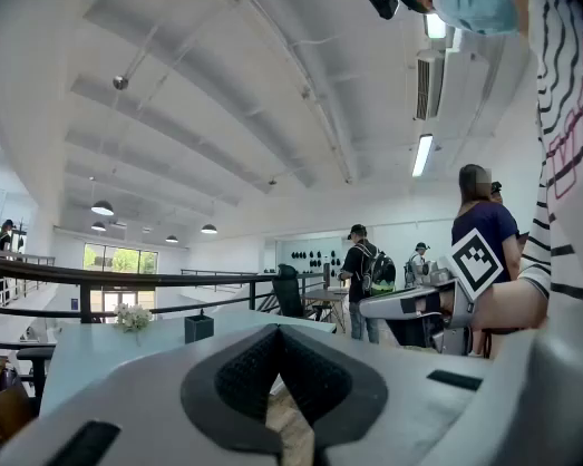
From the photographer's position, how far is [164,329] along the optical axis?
2.118 feet

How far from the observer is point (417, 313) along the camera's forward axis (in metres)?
0.17

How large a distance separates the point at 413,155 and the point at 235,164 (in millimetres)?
4547

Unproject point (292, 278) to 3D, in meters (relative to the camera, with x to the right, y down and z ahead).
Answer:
(0.018, 0.566, 2.056)

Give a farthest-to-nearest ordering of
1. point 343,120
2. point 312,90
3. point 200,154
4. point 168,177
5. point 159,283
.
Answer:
point 168,177 → point 200,154 → point 343,120 → point 312,90 → point 159,283

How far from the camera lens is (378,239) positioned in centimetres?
423.8

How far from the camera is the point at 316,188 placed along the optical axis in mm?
5272

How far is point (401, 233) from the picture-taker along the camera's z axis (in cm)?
398.4

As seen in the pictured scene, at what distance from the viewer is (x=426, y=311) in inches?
6.51

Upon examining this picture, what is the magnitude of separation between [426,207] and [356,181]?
6.608 ft

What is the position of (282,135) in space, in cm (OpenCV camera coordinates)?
(-16.7, -210.5, 335.9)

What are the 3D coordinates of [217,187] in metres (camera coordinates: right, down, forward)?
(-2.556, -1.613, 5.492)

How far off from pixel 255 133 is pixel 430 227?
4620 mm

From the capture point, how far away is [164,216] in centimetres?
598.8

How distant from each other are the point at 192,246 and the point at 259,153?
5.54 meters

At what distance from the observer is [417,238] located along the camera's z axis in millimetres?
3780

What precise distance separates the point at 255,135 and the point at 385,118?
2.47 m

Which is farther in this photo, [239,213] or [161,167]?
[239,213]

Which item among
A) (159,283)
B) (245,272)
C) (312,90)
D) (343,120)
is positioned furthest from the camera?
(245,272)

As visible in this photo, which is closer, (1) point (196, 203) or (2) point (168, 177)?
(2) point (168, 177)

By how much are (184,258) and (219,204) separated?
9.507 ft

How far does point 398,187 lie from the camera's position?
4211 mm

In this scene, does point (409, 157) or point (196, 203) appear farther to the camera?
point (196, 203)
